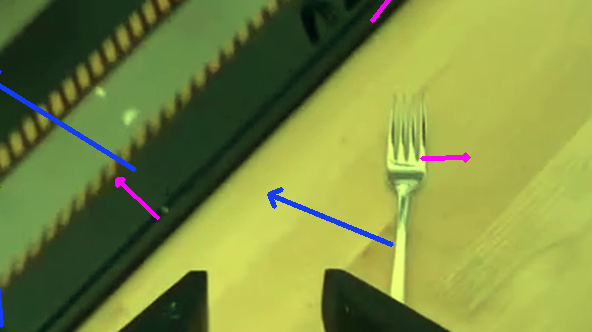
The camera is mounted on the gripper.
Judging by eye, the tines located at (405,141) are 37cm from the camera.
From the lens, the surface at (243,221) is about 36cm away.
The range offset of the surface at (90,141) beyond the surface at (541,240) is 114cm.
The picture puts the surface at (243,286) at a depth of 34cm.
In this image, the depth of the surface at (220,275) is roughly 35cm.
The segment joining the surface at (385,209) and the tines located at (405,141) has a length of 5cm.
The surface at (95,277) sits 36cm from the camera.
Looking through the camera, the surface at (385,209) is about 35cm away.
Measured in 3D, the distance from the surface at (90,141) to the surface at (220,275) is 126cm.
